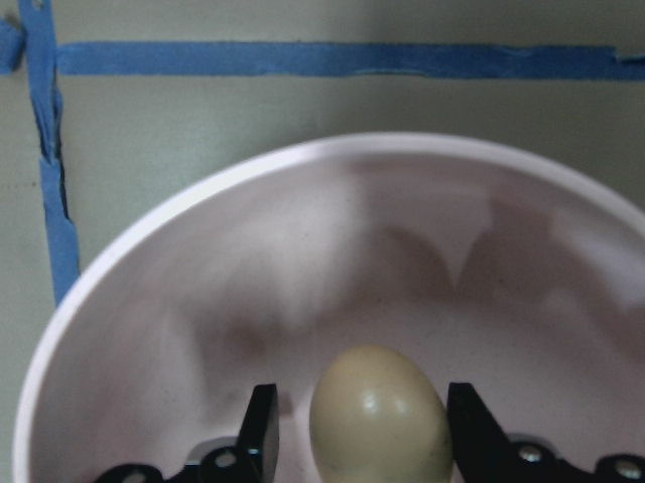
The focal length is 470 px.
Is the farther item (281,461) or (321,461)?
(281,461)

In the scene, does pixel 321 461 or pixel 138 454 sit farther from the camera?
pixel 138 454

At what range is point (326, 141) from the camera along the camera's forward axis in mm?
149

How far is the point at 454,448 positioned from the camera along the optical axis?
0.14 metres

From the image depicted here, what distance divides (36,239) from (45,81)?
51 mm

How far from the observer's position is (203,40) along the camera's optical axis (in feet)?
0.47

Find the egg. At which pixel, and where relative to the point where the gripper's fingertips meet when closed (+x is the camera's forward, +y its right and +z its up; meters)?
[379, 419], offset (-0.031, 0.003, 0.009)

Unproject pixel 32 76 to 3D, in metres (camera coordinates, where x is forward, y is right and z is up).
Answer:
(0.144, -0.090, 0.052)

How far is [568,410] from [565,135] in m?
0.10

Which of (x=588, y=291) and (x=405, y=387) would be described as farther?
(x=588, y=291)

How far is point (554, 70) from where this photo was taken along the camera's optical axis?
0.474ft

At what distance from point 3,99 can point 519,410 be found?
0.656ft

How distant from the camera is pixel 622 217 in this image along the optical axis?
15.3 centimetres

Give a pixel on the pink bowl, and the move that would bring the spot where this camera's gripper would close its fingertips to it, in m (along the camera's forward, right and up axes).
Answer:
(303, 156), offset (-0.011, -0.019, 0.085)

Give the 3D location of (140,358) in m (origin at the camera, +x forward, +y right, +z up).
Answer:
(0.160, -0.063, -0.039)

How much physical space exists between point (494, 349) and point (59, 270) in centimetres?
15.1

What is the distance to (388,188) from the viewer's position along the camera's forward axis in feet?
0.48

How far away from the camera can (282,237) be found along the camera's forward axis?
0.497 feet

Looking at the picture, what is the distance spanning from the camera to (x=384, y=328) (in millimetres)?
159
